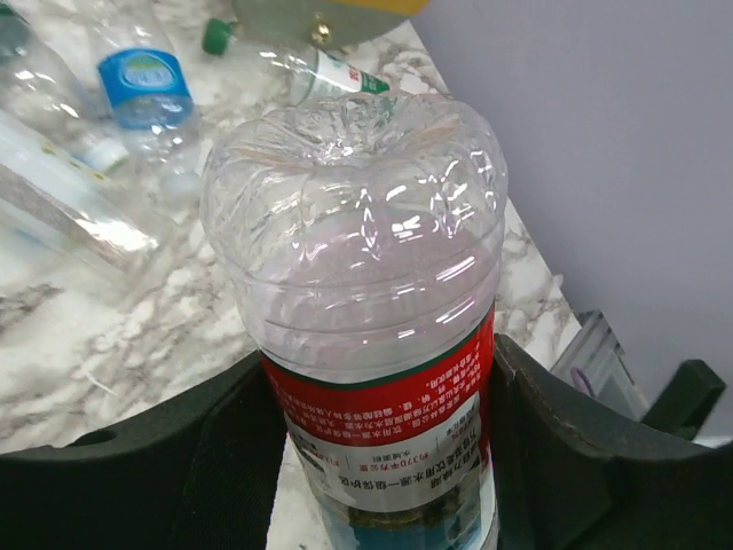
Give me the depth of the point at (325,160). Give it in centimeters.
approx. 10.9 cm

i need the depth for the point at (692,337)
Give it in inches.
approx. 26.9 in

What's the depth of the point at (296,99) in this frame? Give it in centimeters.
approx. 52.7 cm

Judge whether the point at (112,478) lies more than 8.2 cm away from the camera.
nope

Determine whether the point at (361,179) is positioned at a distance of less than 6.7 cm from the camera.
nope

